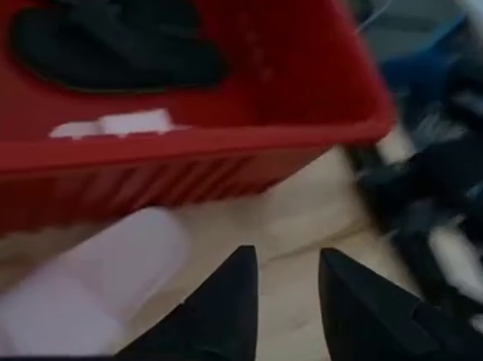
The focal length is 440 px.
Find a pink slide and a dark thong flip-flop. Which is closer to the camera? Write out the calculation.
Pink slide: at (63, 313), depth ≈ 36.9 cm
Dark thong flip-flop: at (90, 47), depth ≈ 53.6 cm
Depths: 36.9 < 53.6
Closer: pink slide
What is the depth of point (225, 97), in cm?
64.4
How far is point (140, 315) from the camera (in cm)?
46.0
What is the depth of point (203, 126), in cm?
59.9
